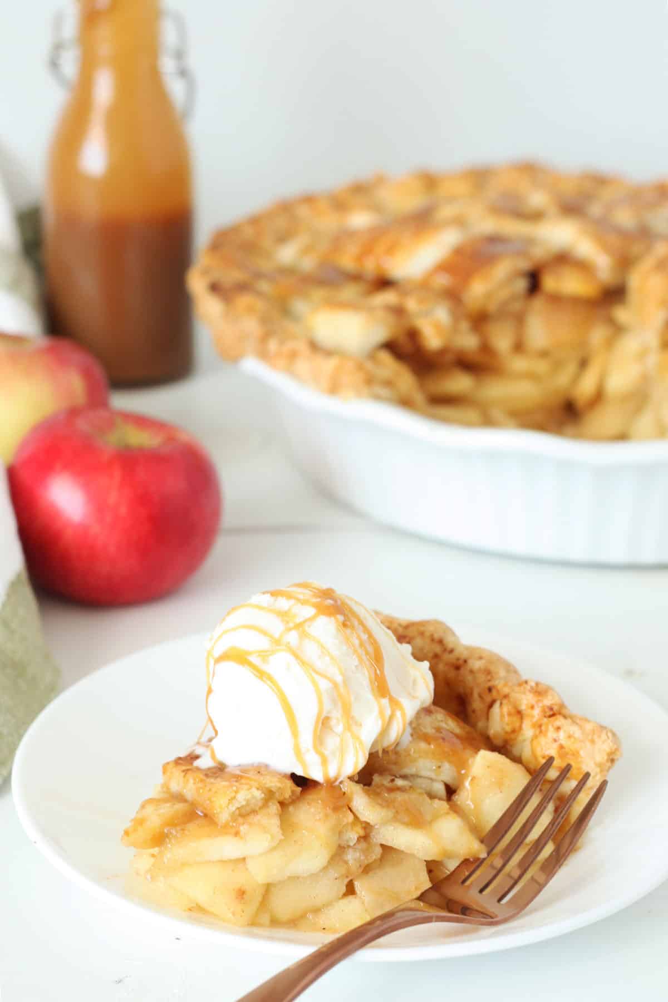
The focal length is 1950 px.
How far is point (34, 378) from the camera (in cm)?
76.5
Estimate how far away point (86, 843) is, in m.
0.501
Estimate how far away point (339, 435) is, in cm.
75.1
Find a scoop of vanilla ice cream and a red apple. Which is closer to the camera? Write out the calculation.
Scoop of vanilla ice cream: pixel (308, 684), depth ≈ 50.8 cm
Red apple: pixel (113, 505), depth ≈ 67.4 cm
Compare the depths: 50.8 < 67.4
Closer: scoop of vanilla ice cream
